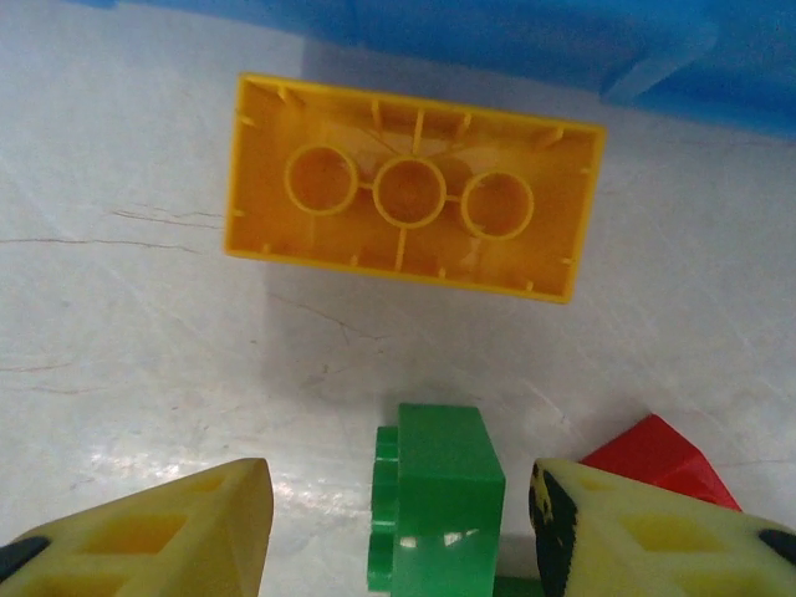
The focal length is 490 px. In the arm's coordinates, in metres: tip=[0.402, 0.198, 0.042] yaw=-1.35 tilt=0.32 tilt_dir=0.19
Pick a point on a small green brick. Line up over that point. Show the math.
Small green brick: pixel (437, 498)
Going straight down, the gripper lands at: (400, 484)
Offset right in the picture ~ 0.007 m
Offset up in the picture ~ 0.002 m
Picture right, in the arm's axes = (cos(yaw), sin(yaw)) = (cos(-1.35), sin(-1.35)) = (0.219, -0.976)
Picture up, in the arm's axes = (-sin(yaw), cos(yaw)) = (0.976, 0.219)
Move = offset right * picture right + offset up * picture up = 0.007 * (0.219, -0.976) + 0.002 * (0.976, 0.219) = (0.003, -0.006) m
Goal = tip + move = (0.402, 0.198) + (0.003, -0.006) = (0.405, 0.192) m
Distance to move = sqrt(0.003**2 + (-0.006)**2) = 0.007 m
Lined up to begin with (within 0.02 m)? 0.007 < 0.02, so yes
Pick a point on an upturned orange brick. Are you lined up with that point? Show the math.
Upturned orange brick: pixel (411, 207)
Going straight down, the gripper lands at: (400, 484)
Offset right in the picture ~ 0.004 m
Offset up in the picture ~ 0.052 m
Picture right, in the arm's axes = (cos(yaw), sin(yaw)) = (cos(-1.35), sin(-1.35)) = (0.219, -0.976)
Picture up, in the arm's axes = (-sin(yaw), cos(yaw)) = (0.976, 0.219)
Move = offset right * picture right + offset up * picture up = 0.004 * (0.219, -0.976) + 0.052 * (0.976, 0.219) = (0.052, 0.007) m
Goal = tip + move = (0.402, 0.198) + (0.052, 0.007) = (0.454, 0.205) m
Distance to move = sqrt(0.052**2 + 0.007**2) = 0.052 m
Lined up (within 0.02 m)? 0.052 >= 0.02, so no
